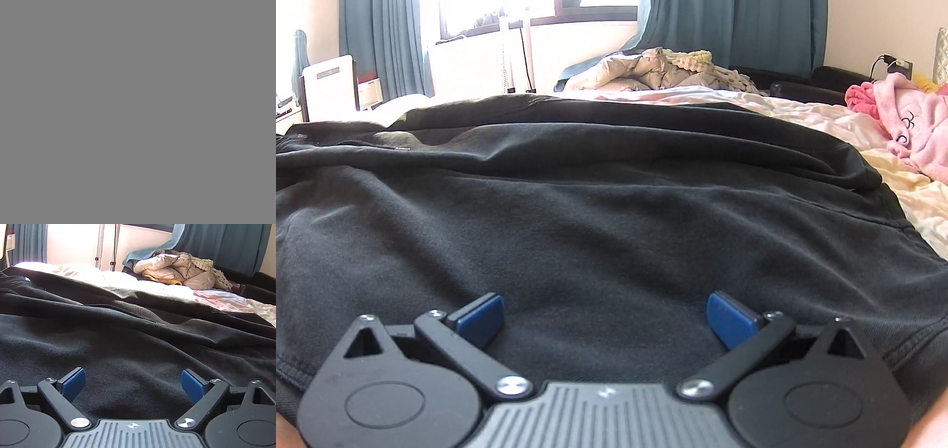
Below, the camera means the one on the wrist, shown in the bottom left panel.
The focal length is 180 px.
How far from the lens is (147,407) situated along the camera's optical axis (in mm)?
196

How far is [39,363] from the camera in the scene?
18.6 centimetres

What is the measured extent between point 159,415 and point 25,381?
0.493 feet

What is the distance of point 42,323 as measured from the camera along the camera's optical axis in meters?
0.253

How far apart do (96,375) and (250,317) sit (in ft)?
1.643

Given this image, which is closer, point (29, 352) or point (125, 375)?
point (29, 352)

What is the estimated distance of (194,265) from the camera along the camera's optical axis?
1.267 m

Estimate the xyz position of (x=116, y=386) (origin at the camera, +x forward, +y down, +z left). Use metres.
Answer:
(0.210, 0.061, 0.025)

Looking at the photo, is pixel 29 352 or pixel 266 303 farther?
pixel 266 303

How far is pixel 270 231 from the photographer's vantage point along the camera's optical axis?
144.0 cm

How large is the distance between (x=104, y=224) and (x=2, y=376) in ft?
4.578

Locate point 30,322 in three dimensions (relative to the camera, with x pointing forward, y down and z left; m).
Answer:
(0.239, -0.019, 0.162)

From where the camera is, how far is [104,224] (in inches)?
47.01

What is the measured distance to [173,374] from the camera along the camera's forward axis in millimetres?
248

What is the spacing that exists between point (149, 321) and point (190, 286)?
3.537ft

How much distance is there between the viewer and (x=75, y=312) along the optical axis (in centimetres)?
27.4

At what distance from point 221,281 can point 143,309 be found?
129.1cm

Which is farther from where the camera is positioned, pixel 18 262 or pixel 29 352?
pixel 18 262

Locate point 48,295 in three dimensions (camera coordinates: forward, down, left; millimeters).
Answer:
(314, -77, 173)

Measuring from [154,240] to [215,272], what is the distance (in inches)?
25.68

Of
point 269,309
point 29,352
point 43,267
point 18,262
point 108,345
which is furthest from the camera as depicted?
point 18,262

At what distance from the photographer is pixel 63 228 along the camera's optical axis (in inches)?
55.06

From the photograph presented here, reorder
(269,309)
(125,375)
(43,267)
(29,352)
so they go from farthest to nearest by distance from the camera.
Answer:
(269,309), (43,267), (125,375), (29,352)
